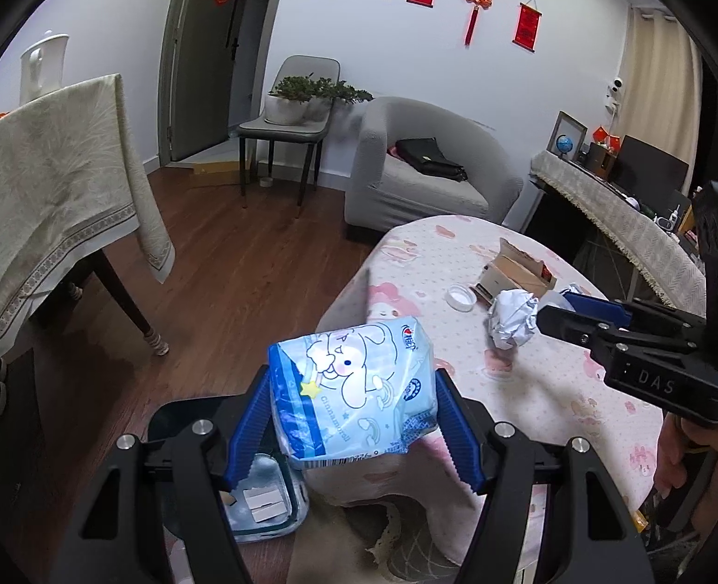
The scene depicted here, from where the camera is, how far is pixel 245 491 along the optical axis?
450 millimetres

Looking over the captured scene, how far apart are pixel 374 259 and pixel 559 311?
19.6 cm

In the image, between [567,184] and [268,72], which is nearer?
[567,184]

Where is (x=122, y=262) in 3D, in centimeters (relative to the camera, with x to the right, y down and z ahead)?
(-98.7, -13.0, 88.3)

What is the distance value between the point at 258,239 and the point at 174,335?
0.586 meters

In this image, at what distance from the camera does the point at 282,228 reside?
4.145ft

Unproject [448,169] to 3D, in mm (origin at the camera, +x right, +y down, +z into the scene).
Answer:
(409, -559, 1177)

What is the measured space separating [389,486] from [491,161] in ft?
4.223

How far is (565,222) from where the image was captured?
4.350 ft

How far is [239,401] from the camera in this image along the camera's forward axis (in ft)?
0.286

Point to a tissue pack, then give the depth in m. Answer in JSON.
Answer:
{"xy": [352, 392], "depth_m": 0.107}

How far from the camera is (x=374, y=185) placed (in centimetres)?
105.8

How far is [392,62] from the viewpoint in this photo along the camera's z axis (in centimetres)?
118.3

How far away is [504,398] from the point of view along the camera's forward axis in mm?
193

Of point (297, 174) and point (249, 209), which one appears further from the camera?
point (297, 174)

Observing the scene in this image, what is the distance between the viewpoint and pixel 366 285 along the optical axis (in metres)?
0.288

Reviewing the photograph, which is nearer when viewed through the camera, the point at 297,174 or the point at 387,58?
the point at 387,58

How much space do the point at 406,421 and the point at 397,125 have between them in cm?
147.6
